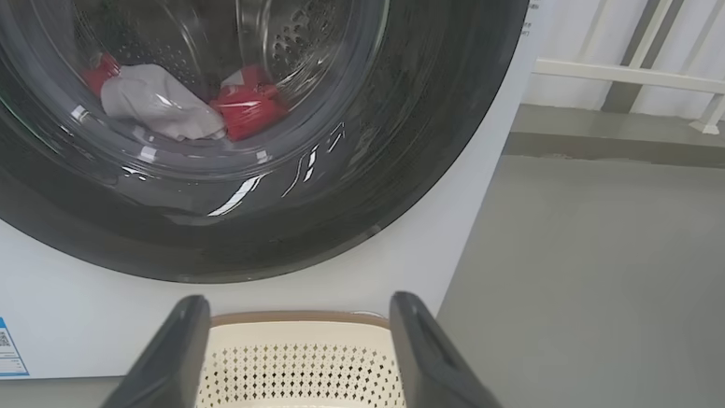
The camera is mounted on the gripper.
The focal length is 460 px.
the spot at column 390, row 379 z-depth	568 mm
Euclidean distance the spot at column 49, row 116 to the spot at column 288, row 247	238 mm
the spot at column 49, row 116 distance to camera	370 mm
depth of the spot at column 602, row 218	1221 mm
the spot at column 288, row 247 depth estimate	425 mm
